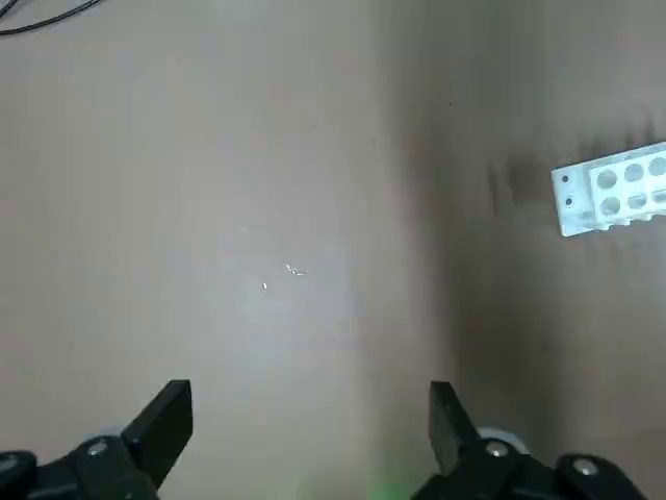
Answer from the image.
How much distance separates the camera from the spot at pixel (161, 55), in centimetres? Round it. 56 cm or so.
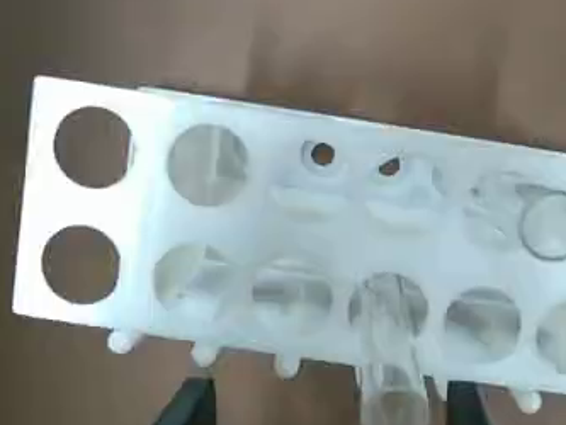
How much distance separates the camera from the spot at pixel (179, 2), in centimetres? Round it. 27 cm or so.
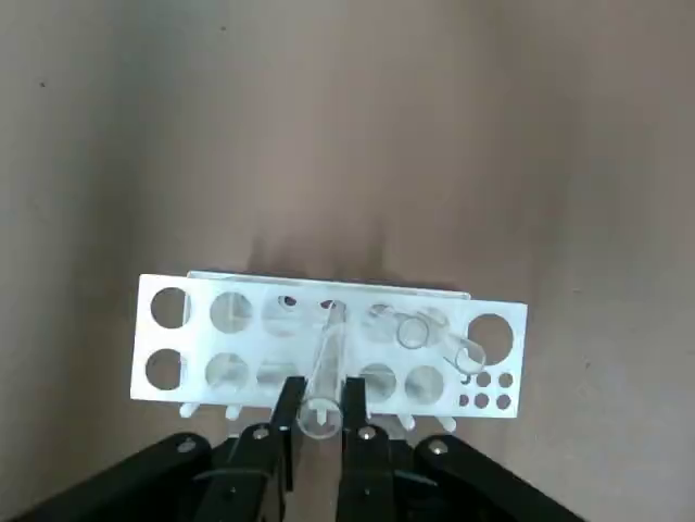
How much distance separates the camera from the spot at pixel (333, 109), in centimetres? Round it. 33 cm or so.
